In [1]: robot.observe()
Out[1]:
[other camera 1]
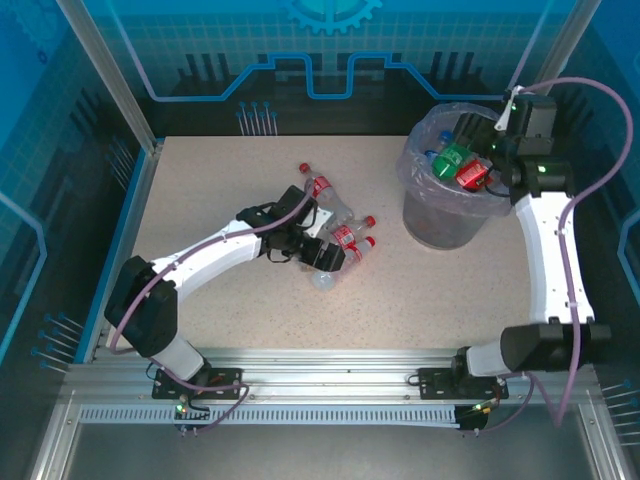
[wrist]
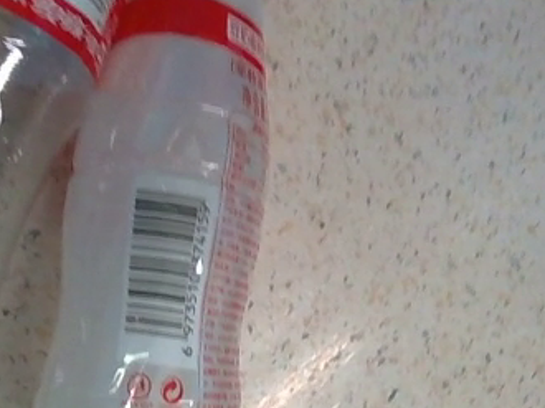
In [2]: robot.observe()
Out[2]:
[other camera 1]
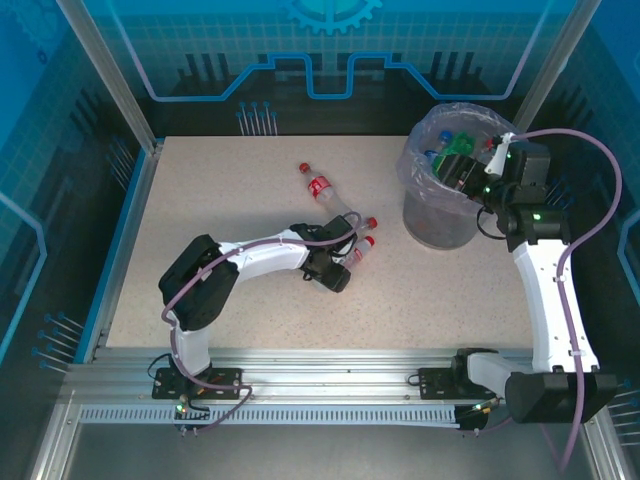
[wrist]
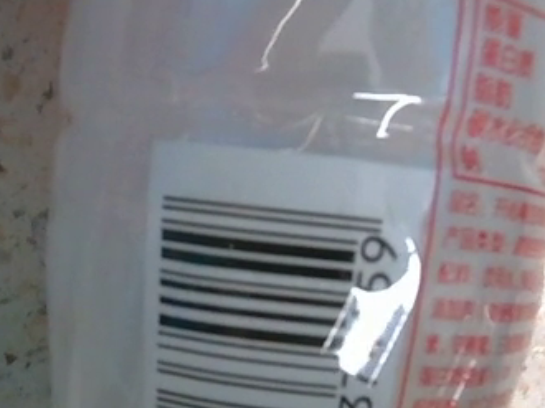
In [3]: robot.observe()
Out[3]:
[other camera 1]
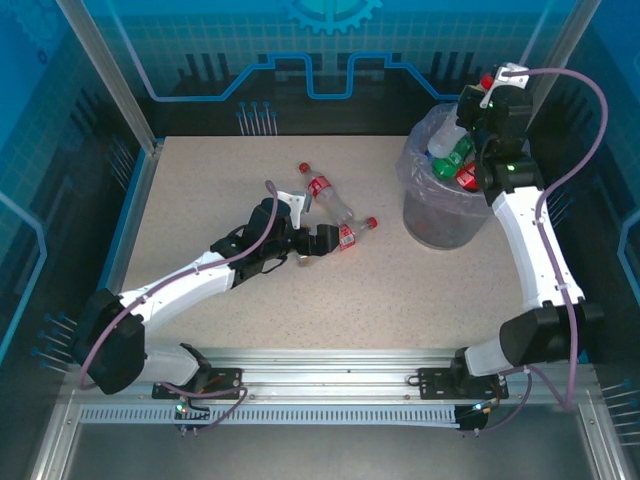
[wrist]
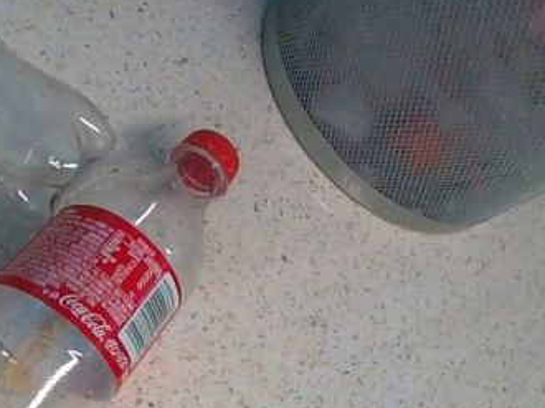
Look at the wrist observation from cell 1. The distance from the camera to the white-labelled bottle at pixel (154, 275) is 6.2 inches.
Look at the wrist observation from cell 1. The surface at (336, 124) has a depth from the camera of 9.5 inches.
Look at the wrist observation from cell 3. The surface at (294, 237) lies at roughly 14.2 inches from the camera.
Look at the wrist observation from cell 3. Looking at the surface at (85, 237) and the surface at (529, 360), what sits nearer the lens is the surface at (85, 237).
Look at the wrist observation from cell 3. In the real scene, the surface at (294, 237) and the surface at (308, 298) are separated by 1.4 inches, point to point.
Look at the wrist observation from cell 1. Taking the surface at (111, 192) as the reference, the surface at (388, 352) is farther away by 3.2 inches.
